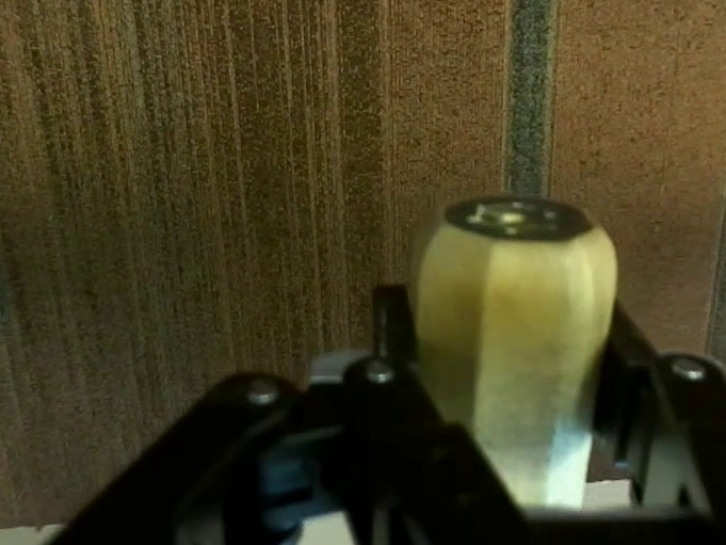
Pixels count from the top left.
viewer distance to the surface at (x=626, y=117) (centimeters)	102
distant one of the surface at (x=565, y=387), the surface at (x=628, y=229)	surface at (x=628, y=229)
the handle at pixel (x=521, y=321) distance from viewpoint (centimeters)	13
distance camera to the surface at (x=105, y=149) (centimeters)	94
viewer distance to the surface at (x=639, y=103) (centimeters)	101
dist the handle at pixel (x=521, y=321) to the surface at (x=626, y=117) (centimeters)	96
